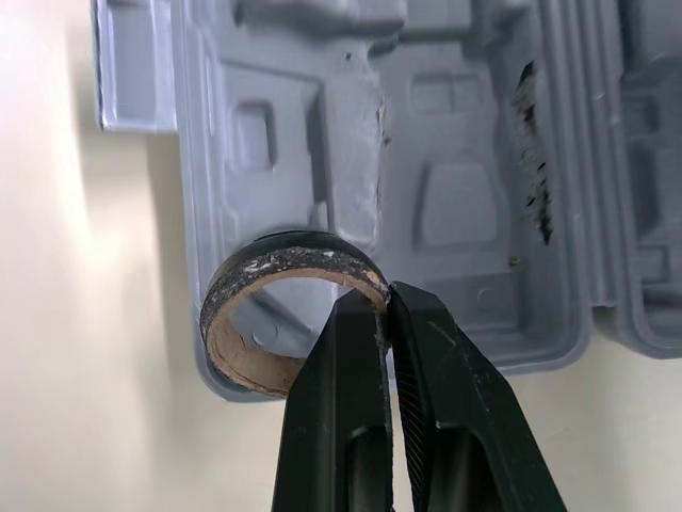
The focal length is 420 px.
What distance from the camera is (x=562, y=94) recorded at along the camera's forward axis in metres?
0.13

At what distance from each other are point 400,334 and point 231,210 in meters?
0.08

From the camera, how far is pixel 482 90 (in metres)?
0.14

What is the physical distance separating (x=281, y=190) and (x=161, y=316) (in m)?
0.06

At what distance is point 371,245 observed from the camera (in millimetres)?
129

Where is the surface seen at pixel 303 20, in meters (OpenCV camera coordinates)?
(-0.013, -0.077, 0.135)

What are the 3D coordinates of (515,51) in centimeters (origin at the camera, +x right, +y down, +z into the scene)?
(5.7, -6.8, 13.7)

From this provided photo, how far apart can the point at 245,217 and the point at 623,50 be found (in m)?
0.14

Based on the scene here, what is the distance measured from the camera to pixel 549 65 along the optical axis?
0.436ft

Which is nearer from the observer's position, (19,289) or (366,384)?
(366,384)

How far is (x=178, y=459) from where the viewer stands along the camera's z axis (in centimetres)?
13.8

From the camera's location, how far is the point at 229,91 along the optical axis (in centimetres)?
13.3

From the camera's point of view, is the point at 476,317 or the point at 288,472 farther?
the point at 476,317

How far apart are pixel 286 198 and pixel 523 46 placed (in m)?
0.09

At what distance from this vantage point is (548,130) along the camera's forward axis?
134 millimetres

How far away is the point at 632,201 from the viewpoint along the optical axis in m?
0.14
